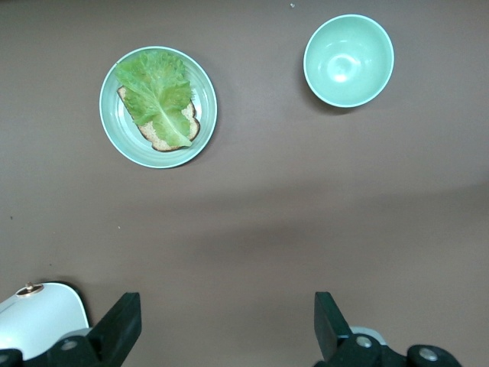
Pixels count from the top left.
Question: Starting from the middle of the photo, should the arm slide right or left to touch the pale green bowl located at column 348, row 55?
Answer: right

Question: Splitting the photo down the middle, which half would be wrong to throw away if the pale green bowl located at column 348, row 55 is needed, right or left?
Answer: right

